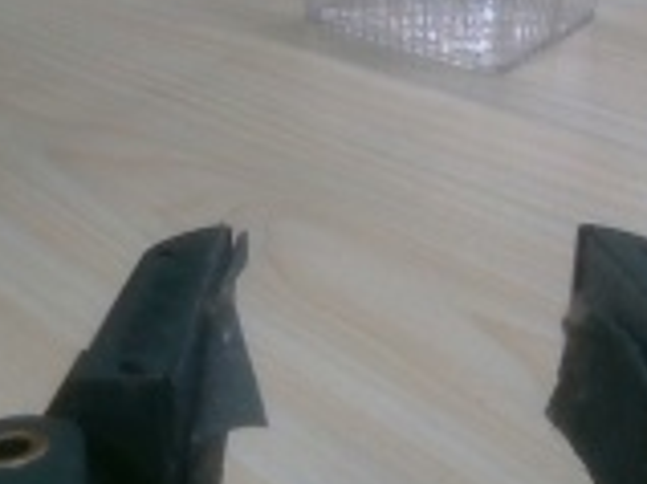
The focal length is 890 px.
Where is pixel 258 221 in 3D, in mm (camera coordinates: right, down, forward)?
(-19, -6, 257)

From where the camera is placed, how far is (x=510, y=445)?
0.19m

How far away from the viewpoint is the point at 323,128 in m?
0.30

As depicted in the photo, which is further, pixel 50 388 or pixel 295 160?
pixel 295 160

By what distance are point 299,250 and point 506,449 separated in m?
0.09

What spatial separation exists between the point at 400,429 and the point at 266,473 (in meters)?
0.03

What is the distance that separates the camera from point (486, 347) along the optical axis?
21.1 centimetres

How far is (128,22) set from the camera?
38.1 centimetres

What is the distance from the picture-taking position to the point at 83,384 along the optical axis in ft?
0.24

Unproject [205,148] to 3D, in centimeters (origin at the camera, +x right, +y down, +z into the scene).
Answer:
(-3.9, -3.1, 29.3)

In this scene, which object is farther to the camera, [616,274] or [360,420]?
[360,420]

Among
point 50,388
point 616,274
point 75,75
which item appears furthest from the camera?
point 75,75

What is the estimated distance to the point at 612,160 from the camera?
279mm

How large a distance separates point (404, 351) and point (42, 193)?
129mm

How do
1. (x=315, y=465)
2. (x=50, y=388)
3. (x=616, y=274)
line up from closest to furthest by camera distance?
1. (x=616, y=274)
2. (x=315, y=465)
3. (x=50, y=388)

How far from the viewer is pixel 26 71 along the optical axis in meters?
0.35

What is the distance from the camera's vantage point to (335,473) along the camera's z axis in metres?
0.18

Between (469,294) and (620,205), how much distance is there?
63 millimetres

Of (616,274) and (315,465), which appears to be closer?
(616,274)

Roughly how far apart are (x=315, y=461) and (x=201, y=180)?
11.7 centimetres

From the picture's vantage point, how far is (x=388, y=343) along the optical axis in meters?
0.21

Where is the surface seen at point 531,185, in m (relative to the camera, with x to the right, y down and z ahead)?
(0.063, -0.017, 0.269)
